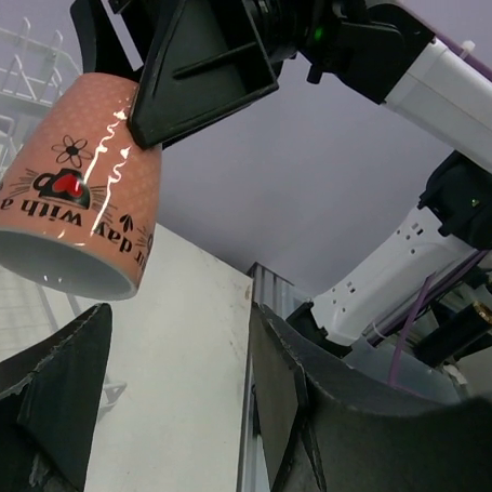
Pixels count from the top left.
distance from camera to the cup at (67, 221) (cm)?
The depth of the cup at (67, 221) is 14.6 centimeters.
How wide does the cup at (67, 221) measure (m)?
The true width of the cup at (67, 221) is 0.058 meters.
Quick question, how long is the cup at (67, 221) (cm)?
At full length, the cup at (67, 221) measures close to 9.8 centimeters.
